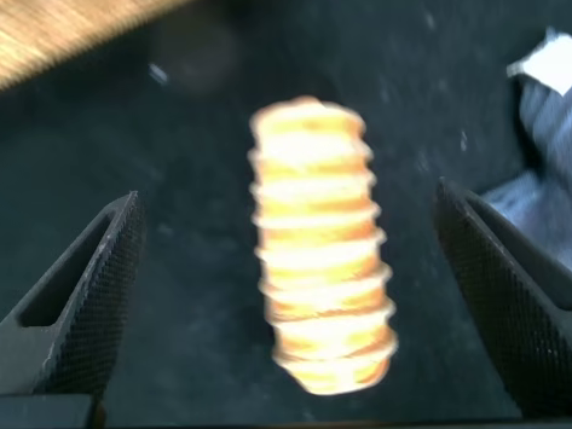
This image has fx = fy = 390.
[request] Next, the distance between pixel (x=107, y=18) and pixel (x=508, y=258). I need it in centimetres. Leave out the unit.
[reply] 18.8
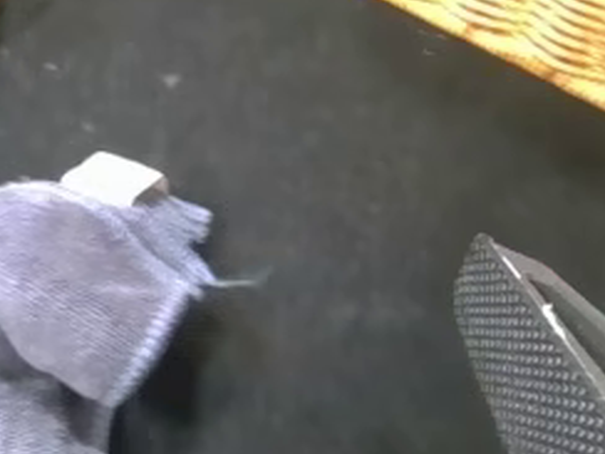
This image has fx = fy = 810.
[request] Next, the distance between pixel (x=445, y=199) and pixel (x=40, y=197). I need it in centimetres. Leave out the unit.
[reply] 13.2
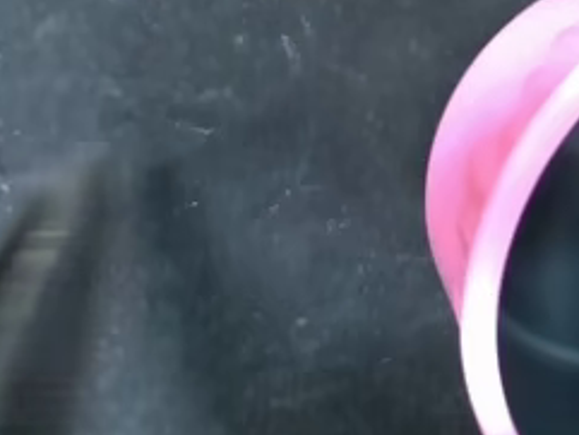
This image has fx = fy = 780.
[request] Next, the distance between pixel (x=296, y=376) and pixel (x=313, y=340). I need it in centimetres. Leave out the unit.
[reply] 0.8
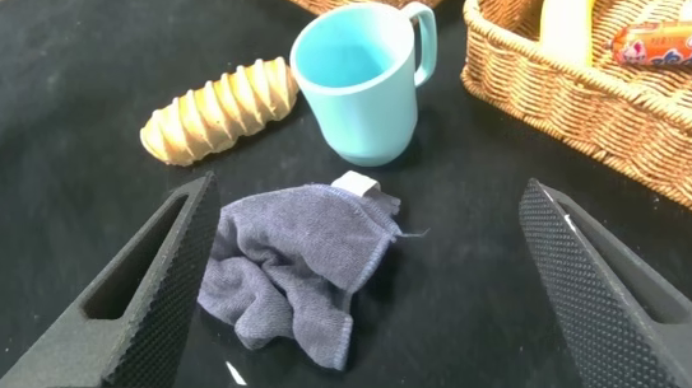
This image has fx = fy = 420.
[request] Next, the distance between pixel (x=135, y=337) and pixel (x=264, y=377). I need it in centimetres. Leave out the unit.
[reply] 21.2
